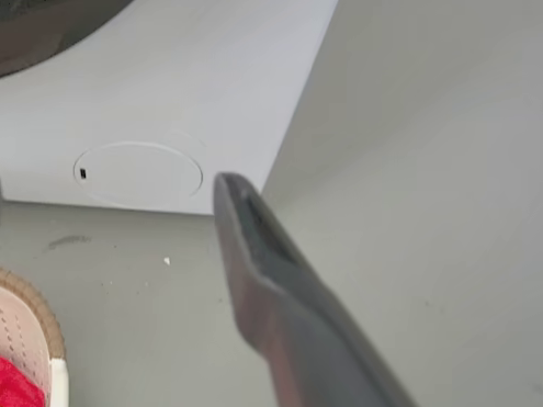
> Does this frame include the round hatch?
yep
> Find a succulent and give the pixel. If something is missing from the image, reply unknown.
unknown
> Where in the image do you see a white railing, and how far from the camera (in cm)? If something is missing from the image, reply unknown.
unknown
